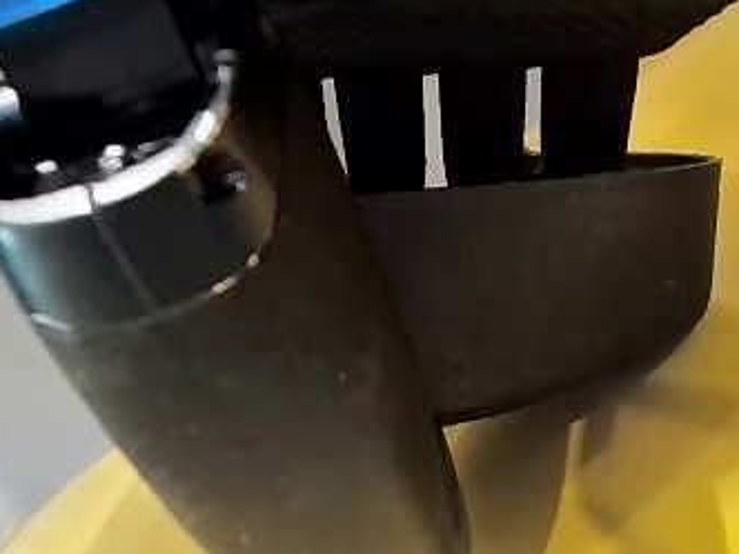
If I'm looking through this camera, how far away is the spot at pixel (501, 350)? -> About 8.8 cm
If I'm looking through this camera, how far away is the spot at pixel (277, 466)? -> About 6.4 cm
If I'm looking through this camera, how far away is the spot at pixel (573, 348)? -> About 9.3 cm
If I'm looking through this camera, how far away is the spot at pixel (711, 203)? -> About 10.3 cm
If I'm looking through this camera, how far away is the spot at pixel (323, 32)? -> About 6.6 cm
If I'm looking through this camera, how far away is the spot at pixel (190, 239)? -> About 5.2 cm
